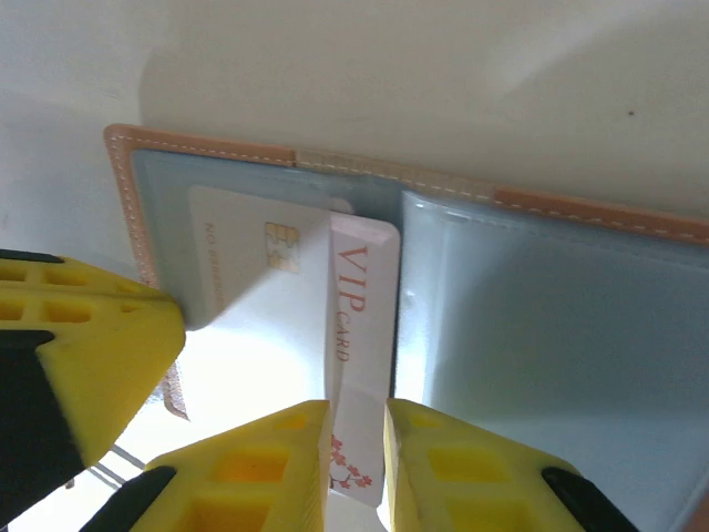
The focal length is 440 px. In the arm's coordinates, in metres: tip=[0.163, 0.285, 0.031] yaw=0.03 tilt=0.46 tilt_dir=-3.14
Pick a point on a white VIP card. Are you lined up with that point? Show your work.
White VIP card: pixel (360, 321)
Going straight down, the gripper lands at: (380, 389)
Gap right in the image ≈ -0.005 m
Gap up in the image ≈ 0.017 m
Image right, in the arm's axes = (cos(yaw), sin(yaw)) = (cos(0.03), sin(0.03)) = (1.000, 0.030)
Image up, in the arm's axes = (-sin(yaw), cos(yaw)) = (-0.030, 1.000)
Move = gap right × image right + gap up × image up = -0.005 × (1.000, 0.030) + 0.017 × (-0.030, 1.000) = (-0.006, 0.017) m
New position = tip + move = (0.163, 0.285) + (-0.006, 0.017) = (0.157, 0.302) m
Distance to move = √((-0.006)² + 0.017²) = 0.018 m
Lined up (within 0.02 m)? 0.018 < 0.02, so yes
